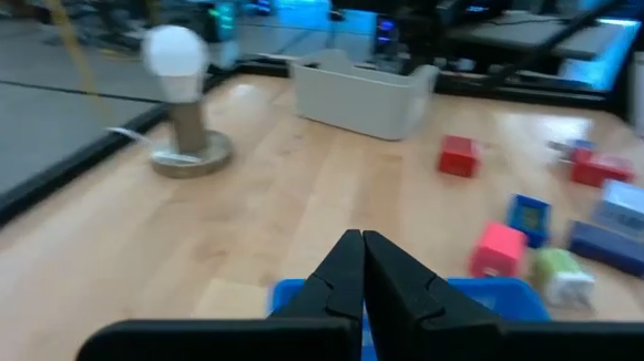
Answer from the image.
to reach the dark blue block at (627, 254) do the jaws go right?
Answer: yes
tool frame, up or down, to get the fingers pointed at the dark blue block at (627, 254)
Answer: down
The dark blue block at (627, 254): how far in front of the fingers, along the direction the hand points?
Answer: 0.167m
